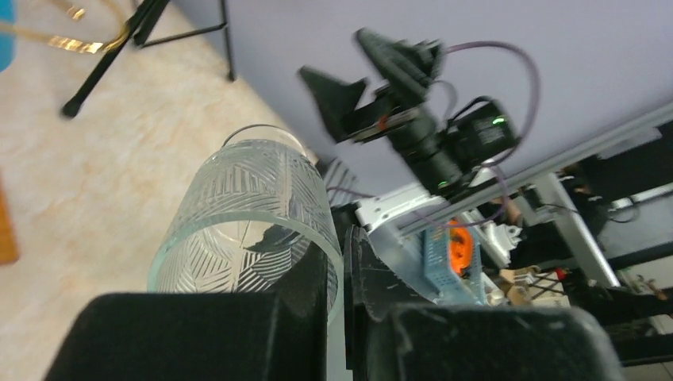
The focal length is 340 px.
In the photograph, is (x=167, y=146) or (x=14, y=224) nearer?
(x=14, y=224)

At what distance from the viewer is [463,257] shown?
3.479 feet

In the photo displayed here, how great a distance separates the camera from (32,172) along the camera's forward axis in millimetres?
429

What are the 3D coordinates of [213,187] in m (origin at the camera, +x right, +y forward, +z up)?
(-0.050, 0.134, 0.001)

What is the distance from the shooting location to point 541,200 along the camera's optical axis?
961 millimetres

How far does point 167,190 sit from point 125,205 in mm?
69

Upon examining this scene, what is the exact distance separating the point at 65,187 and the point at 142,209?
96mm

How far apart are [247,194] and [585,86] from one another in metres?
0.80

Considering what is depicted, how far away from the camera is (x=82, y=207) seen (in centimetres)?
45.2

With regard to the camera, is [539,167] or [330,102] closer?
[330,102]

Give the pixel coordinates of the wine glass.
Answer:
[246, 210]

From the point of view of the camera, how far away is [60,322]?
0.03 meters

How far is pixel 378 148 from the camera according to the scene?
89.9cm

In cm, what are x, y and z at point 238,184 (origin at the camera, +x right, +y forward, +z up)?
(-4.0, 13.2, 0.2)

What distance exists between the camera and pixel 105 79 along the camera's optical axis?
0.56m

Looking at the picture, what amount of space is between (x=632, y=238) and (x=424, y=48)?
6.623ft

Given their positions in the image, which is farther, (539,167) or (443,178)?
(539,167)

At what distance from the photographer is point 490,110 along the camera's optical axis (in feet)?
1.18
